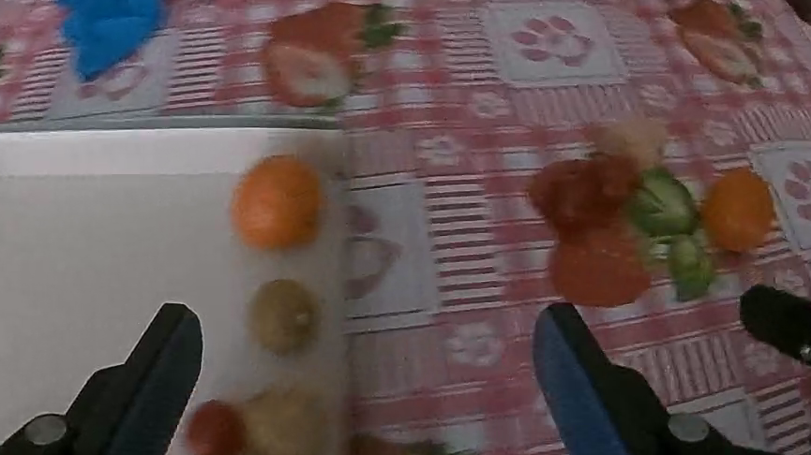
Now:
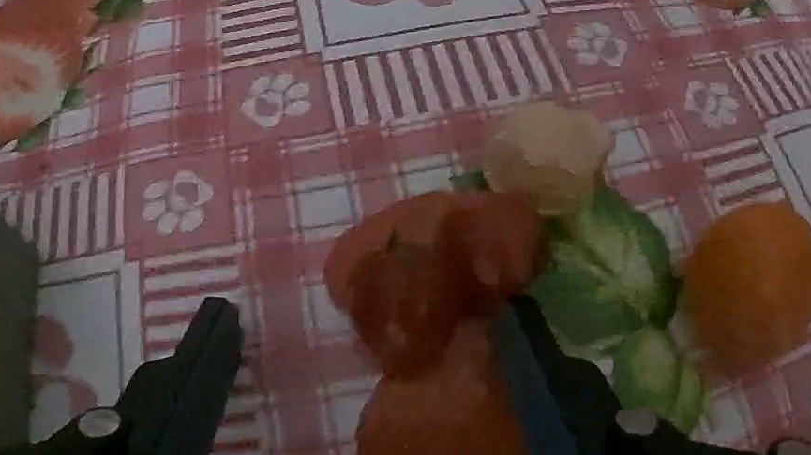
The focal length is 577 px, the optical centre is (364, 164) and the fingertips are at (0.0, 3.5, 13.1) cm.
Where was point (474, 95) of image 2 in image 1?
[594, 116]
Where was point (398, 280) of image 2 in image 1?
[571, 189]
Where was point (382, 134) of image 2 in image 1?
[548, 129]
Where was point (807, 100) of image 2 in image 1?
[778, 136]
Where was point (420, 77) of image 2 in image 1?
[565, 103]
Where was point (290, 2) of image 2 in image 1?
[487, 53]
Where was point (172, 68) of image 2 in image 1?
[422, 80]
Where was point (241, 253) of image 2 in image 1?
[480, 178]
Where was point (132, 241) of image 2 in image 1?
[413, 168]
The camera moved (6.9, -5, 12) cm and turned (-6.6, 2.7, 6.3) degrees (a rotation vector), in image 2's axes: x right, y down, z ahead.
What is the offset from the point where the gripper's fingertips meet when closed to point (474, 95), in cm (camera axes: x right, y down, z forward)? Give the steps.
Match in image 1: (594, 116)
Lens distortion: too large to triangulate
Estimated depth: about 15.7 cm
Right of the camera = (x - centre x) * depth / focal length = (474 - 364) * 15.7 / 577 = 3.0 cm
Down from the camera = (y - centre y) * depth / focal length = (95 - 164) * 15.7 / 577 = -1.9 cm
From the fingertips = (right, down, depth) - fingertips = (3.0, -1.9, 15.7) - (0.0, 3.5, 13.1) = (3.0, -5.4, 2.6) cm
Is that point where the fingertips would close? no
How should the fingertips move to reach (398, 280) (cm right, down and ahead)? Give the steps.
Match in image 1: (571, 189)
Lens distortion: small
Without the rotation = (571, 189) rotated by (6.6, -2.7, -6.3) degrees = (539, 102)
Shift in y = 102 - 280 = -178 px
Pixels from centre = 102 - 164 = -62 px
Depth = (focal length * move down - pixels from centre * move ahead) / shift = (577 * (-5) - (-62) * 12) / (-178) = (-2885 - (-744)) / (-178) = -2141 / (-178) = 12.0 cm
Right of the camera = (x - centre x) * depth / focal length = (398 - 364) * 12.0 / 577 = 0.7 cm
Down from the camera = (y - centre y) * depth / focal length = (280 - 164) * 12.0 / 577 = 2.4 cm
From the fingertips = (right, down, depth) - fingertips = (0.7, 2.4, 12.0) - (0.0, 3.5, 13.1) = (0.7, -1.1, -1.1) cm
Is that point where the fingertips would close? maybe
